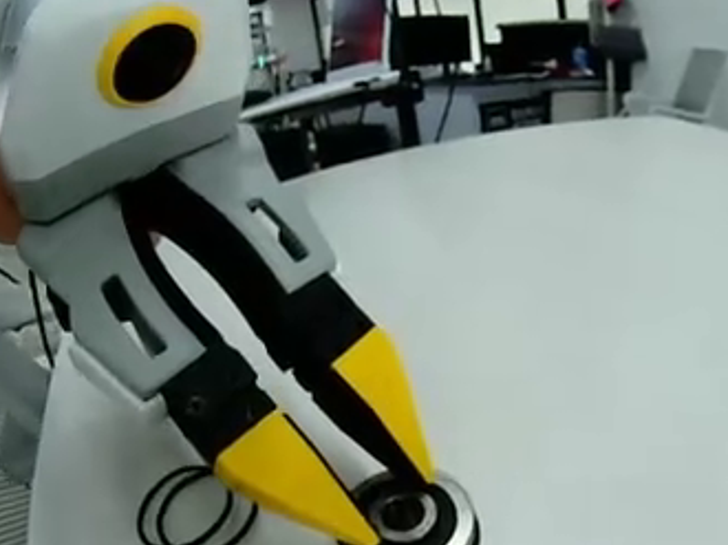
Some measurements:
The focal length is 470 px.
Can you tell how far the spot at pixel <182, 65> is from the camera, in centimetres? approx. 10.6 centimetres
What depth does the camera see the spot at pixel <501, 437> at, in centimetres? approx. 16.6 centimetres
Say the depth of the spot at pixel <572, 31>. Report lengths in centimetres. approx. 239.8 centimetres
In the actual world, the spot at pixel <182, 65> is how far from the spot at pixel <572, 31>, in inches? approx. 118.3 inches
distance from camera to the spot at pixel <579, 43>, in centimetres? approx. 229.9 centimetres
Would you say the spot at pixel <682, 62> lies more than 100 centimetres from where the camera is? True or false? true
